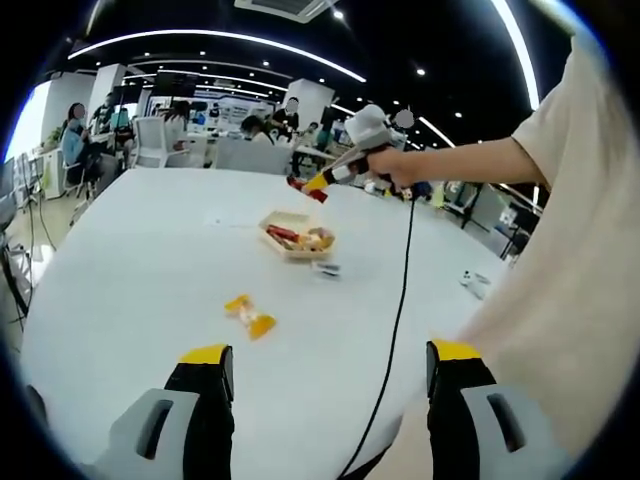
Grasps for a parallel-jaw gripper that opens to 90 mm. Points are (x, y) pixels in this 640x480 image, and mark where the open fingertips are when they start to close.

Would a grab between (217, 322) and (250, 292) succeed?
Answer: Yes

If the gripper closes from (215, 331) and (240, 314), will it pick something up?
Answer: No

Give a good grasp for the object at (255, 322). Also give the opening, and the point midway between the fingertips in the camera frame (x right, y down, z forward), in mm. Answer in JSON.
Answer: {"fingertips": [[233, 329], [265, 306]], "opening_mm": 74, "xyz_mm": [-117, 109, 304]}

